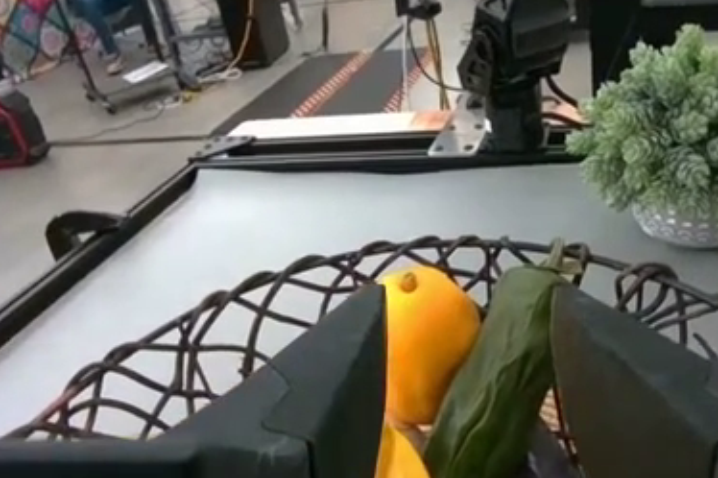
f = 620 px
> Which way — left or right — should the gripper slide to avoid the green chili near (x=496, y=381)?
left
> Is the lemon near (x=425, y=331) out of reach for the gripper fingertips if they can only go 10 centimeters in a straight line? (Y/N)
Y
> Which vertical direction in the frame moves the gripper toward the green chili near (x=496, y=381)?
down
